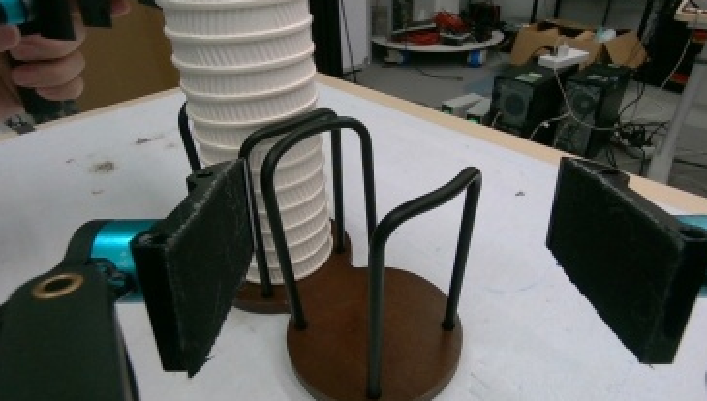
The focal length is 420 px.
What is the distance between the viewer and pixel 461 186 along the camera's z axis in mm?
170

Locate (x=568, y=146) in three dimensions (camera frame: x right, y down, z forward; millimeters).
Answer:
(889, -224, 1709)

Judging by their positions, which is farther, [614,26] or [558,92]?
[614,26]

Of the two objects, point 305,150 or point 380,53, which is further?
point 380,53

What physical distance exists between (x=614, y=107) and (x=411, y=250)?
175.0 cm

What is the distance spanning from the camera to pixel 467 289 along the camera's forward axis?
294 mm

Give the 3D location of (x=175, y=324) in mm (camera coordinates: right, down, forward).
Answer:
(-30, 21, 71)

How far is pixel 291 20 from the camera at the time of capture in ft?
0.711

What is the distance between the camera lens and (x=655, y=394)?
0.222 m

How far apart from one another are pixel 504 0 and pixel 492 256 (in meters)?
3.678

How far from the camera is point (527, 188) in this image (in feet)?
1.309

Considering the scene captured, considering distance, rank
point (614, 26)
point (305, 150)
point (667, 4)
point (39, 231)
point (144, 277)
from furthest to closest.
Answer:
point (614, 26) > point (667, 4) > point (39, 231) > point (305, 150) > point (144, 277)

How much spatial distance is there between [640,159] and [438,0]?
190.3 cm

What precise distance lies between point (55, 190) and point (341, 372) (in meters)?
0.374

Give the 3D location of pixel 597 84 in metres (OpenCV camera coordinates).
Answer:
(0.927, -0.442, 1.566)

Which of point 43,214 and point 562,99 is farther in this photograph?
point 562,99

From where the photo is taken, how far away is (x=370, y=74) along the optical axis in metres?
2.861

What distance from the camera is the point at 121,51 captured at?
1.765 m

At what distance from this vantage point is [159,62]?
186.9cm

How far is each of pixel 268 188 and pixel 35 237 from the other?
0.292 metres

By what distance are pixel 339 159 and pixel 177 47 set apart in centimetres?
11.3

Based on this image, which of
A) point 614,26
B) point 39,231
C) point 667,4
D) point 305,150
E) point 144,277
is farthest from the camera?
point 614,26

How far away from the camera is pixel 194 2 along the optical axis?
0.197 metres
